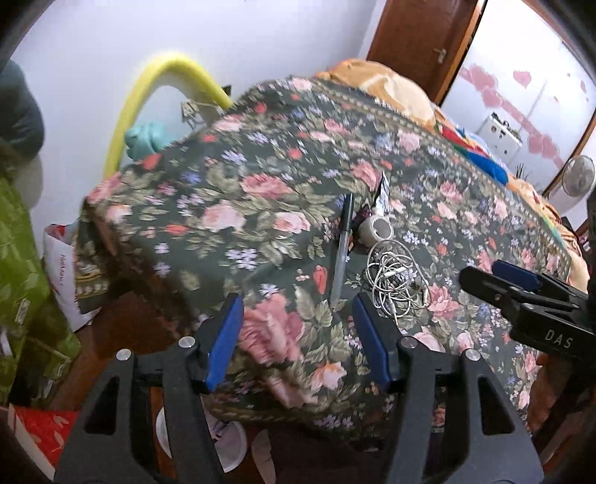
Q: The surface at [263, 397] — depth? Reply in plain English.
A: The camera sees the surface at [263, 397] at a depth of 0.212 m.
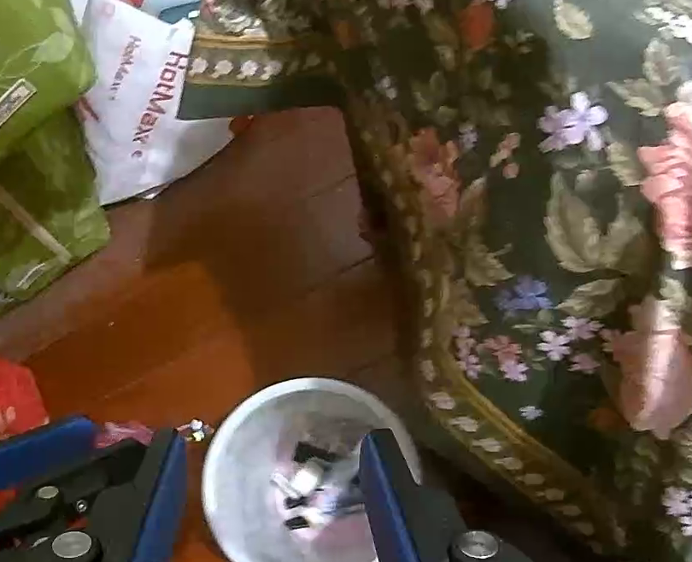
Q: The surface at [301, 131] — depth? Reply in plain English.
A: The camera sees the surface at [301, 131] at a depth of 0.772 m.
